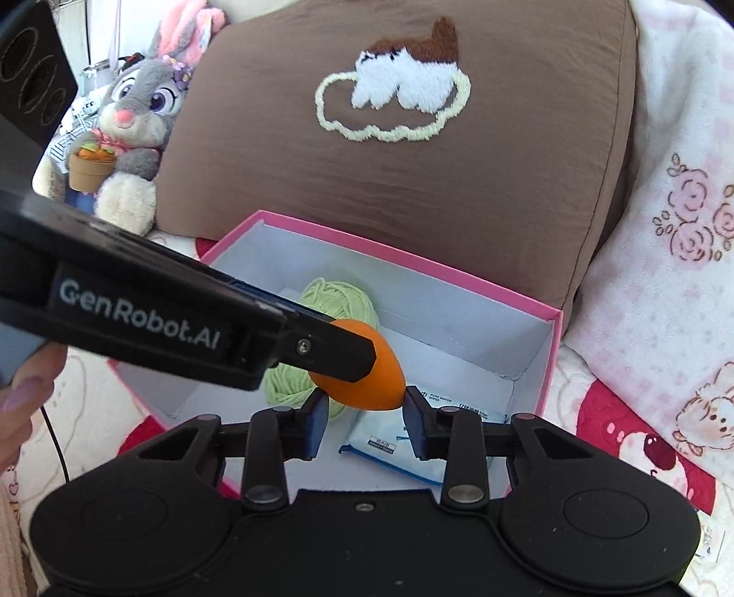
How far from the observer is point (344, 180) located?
29.4 cm

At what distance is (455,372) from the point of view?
31.2 centimetres

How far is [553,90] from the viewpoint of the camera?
0.563ft

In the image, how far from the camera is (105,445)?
10.63 inches

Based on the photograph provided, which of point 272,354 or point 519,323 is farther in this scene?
point 519,323

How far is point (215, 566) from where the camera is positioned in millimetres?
38

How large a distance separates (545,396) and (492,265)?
0.393 feet

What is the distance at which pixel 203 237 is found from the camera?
1.503ft

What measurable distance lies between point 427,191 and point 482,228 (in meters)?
0.052

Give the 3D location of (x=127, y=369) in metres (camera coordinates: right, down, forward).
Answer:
(-0.192, 0.042, 0.229)

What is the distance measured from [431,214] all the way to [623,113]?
0.598 ft

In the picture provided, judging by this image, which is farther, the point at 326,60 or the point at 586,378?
the point at 586,378

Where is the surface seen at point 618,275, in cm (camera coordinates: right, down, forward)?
(21.6, -3.6, 23.0)

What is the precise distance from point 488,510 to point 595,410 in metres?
0.304

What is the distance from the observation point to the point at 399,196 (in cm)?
27.2

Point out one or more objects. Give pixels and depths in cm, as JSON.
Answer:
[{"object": "white wipes packet", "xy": [395, 446], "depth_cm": 25.5}, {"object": "sponge", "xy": [372, 381], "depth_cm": 13.7}, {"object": "brown cushion", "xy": [413, 184], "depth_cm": 26.1}, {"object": "grey plush rabbit", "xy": [138, 120], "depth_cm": 41.6}, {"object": "box", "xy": [413, 257], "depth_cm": 25.8}]

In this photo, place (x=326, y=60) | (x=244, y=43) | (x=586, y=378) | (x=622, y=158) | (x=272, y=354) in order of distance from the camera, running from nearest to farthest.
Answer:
1. (x=272, y=354)
2. (x=622, y=158)
3. (x=326, y=60)
4. (x=586, y=378)
5. (x=244, y=43)

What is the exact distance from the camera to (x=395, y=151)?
25.6cm
